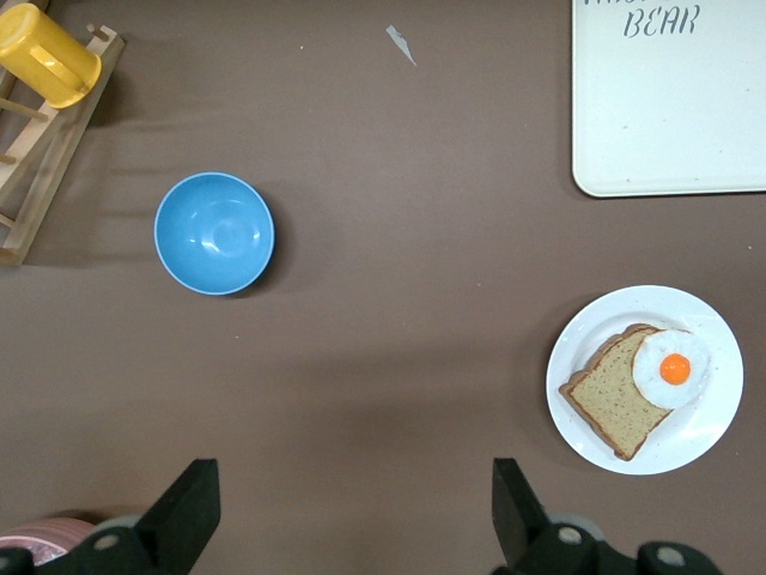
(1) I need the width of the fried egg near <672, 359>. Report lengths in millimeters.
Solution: 82 mm
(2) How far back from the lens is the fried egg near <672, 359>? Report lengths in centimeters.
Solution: 51.7 cm
